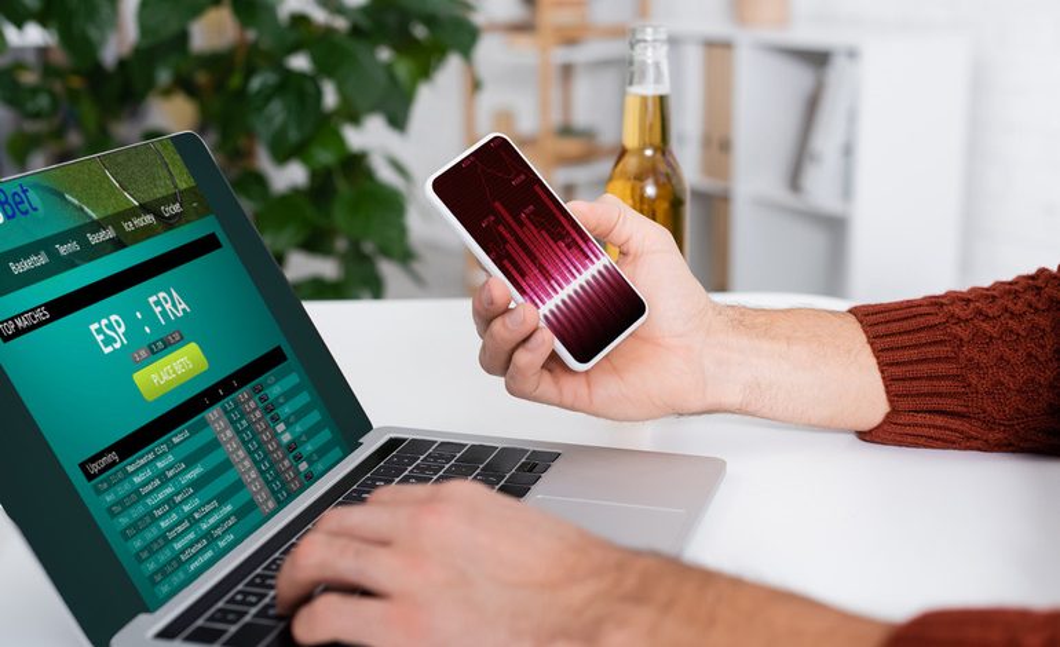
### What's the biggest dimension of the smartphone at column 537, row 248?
14.7 cm

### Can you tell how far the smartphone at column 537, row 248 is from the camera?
110.4 cm

